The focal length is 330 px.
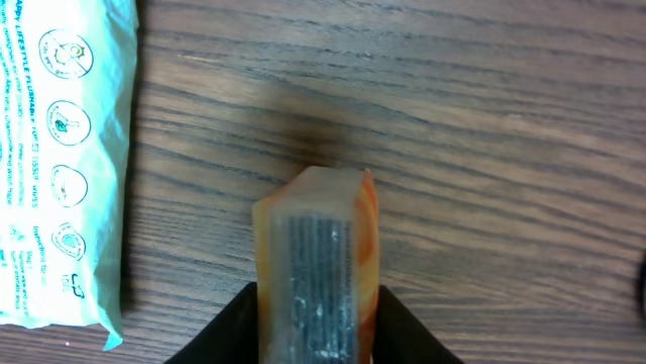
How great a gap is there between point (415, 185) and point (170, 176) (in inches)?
3.59

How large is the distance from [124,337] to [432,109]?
14.9 cm

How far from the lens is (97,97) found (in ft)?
0.312

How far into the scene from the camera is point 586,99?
12.0 centimetres

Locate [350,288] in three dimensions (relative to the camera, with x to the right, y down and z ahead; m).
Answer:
(0.007, 0.024, 0.073)

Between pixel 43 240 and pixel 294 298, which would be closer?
pixel 294 298

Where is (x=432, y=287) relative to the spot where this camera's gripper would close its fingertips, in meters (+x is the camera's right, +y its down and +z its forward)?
(0.045, 0.008, 0.037)

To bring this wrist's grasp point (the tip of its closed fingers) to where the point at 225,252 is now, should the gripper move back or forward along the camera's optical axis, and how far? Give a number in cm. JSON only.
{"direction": "forward", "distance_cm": 3.1}

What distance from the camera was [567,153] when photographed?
0.123 meters

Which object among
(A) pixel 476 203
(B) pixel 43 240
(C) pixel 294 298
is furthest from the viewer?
(A) pixel 476 203

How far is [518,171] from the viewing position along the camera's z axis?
0.124 meters

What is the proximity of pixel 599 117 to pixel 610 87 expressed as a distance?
11 millimetres

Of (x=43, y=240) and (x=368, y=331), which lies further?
(x=43, y=240)

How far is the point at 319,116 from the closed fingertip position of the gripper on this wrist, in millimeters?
62

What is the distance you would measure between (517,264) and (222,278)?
0.118 m

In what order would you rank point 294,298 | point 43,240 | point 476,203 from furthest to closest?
1. point 476,203
2. point 43,240
3. point 294,298

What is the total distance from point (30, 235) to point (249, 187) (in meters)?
0.069

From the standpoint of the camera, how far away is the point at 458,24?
0.374 feet

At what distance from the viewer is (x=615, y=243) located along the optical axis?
131 millimetres

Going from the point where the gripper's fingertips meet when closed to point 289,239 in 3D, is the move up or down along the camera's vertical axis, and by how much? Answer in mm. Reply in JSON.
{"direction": "up", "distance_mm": 22}

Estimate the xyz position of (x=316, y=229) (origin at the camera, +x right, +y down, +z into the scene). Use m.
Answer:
(-0.001, 0.011, 0.072)

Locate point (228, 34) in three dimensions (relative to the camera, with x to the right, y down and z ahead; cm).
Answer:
(-3.2, -5.0, 11.2)

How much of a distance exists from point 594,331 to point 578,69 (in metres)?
0.108

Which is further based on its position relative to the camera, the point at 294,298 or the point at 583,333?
the point at 583,333

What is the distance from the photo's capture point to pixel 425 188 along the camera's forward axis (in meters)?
0.124

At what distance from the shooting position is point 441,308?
0.437 feet

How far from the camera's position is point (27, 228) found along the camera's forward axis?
101 mm
